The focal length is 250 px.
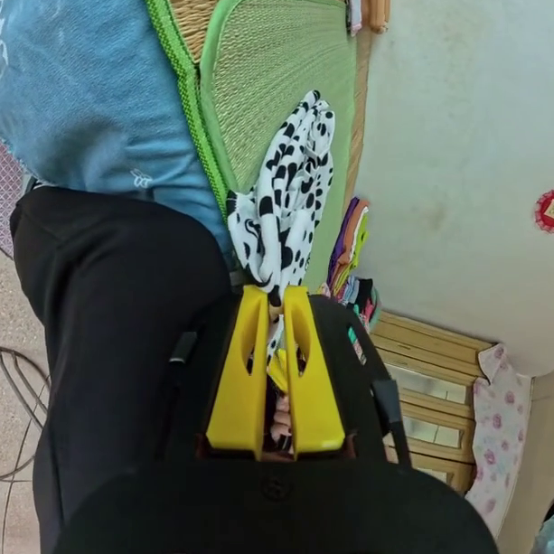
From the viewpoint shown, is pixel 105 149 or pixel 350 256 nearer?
pixel 105 149

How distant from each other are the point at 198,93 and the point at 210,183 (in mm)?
92

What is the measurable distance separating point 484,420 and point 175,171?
3.390m

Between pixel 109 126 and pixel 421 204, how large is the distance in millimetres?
1957

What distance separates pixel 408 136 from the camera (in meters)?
1.319

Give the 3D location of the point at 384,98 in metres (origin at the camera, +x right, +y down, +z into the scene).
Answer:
(0.618, -1.045, 1.196)

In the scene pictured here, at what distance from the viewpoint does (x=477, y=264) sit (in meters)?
1.798

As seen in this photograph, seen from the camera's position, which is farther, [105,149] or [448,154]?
[448,154]

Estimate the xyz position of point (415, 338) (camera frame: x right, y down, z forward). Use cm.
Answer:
(164.7, 70.7, 269.7)

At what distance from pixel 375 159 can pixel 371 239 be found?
782 mm

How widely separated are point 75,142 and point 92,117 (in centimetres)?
7.1

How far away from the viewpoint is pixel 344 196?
1447mm

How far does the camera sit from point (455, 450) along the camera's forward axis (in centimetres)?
192.6

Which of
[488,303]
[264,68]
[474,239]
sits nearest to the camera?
[264,68]

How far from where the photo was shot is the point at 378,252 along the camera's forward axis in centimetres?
227.1

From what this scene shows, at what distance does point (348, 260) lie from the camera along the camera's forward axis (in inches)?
62.54

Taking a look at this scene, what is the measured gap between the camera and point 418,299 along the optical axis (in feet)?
8.390

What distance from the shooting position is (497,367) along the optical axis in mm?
2231

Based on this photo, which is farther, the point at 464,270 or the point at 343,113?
the point at 464,270

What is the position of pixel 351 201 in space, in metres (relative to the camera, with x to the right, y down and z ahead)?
(0.558, -0.579, 1.836)

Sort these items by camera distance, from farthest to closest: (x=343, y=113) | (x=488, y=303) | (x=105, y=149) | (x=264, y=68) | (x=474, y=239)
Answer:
(x=488, y=303) → (x=474, y=239) → (x=343, y=113) → (x=264, y=68) → (x=105, y=149)

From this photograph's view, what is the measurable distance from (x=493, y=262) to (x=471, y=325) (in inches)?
45.52

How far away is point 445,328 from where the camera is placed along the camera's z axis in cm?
273.9
